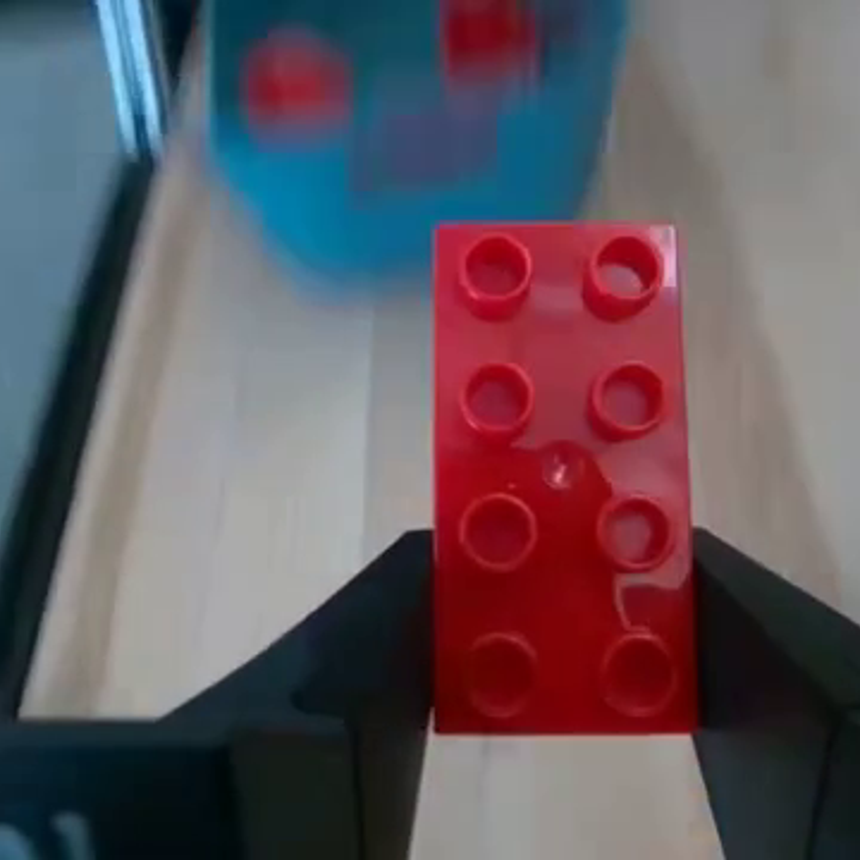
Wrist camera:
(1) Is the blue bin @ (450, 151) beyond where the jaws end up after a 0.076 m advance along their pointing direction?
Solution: Yes
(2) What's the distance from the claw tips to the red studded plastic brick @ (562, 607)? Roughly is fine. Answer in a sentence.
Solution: Measured at the fingertips, my distance to the red studded plastic brick @ (562, 607) is 0.02 m.
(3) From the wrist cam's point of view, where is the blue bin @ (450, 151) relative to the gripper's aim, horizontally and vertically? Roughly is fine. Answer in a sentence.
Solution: The horizontal and vertical correction to target the blue bin @ (450, 151) is 0.02 m left and 0.05 m up.
